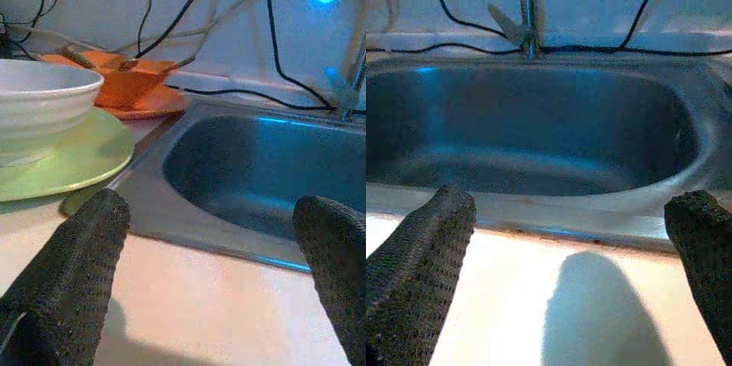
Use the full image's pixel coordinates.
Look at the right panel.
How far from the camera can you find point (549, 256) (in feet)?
0.412

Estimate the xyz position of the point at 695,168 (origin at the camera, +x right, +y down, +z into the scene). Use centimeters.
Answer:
(8.9, -0.9, 18.7)

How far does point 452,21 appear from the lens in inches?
21.00

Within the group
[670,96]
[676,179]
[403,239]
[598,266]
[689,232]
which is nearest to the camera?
[403,239]

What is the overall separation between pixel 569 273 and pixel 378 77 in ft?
1.571

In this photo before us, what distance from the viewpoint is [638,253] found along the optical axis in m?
0.126

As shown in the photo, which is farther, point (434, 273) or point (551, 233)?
point (551, 233)

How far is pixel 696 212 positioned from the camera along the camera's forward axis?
86 millimetres

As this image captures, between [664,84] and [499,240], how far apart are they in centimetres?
32.3

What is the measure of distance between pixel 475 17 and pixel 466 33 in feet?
0.118

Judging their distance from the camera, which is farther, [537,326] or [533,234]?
[533,234]

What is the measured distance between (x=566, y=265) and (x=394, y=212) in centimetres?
9.0

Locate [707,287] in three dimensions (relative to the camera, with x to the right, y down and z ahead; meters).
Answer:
(0.042, 0.028, 0.081)

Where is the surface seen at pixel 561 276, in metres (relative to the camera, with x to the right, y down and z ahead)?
(0.005, 0.035, 0.117)

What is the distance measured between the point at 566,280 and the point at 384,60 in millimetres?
551

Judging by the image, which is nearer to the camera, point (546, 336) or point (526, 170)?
point (546, 336)

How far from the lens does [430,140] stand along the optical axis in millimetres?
532

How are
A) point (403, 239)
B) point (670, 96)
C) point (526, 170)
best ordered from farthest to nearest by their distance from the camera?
point (526, 170) > point (670, 96) > point (403, 239)

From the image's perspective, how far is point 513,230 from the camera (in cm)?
13.9

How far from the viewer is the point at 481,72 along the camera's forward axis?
475 millimetres

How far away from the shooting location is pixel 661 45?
48.2cm

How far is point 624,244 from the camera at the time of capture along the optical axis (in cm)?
13.0

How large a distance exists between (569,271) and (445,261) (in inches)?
2.19
